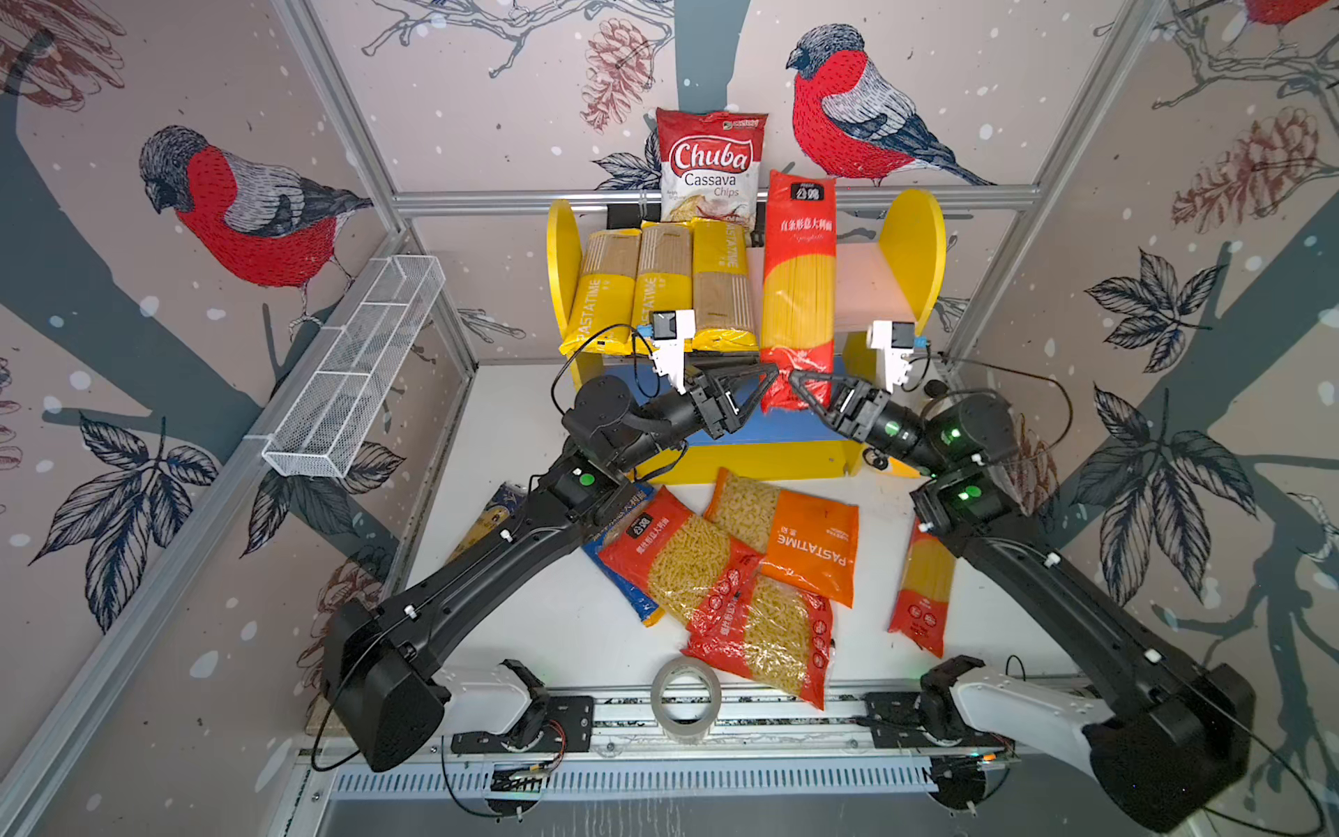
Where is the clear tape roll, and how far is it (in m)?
(695, 663), 0.764 m
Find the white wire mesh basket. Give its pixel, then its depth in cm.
(392, 310), 90.1 cm
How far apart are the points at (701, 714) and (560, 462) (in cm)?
47.8
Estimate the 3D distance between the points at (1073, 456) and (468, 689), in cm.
98.5
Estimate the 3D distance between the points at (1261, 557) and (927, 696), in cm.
41.9
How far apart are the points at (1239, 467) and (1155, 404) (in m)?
0.130
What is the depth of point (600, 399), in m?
0.491
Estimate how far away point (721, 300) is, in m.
0.721
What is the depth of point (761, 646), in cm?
77.5
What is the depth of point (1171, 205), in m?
0.690
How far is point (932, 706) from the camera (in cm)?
66.2
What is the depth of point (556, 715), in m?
0.749
